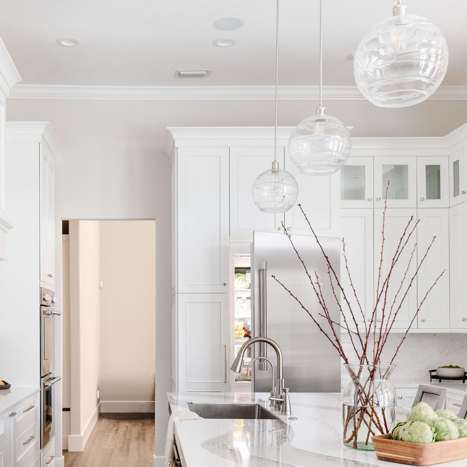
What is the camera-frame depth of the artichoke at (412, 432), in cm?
179.7
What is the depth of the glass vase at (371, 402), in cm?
199.8
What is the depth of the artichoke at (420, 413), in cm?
189.2
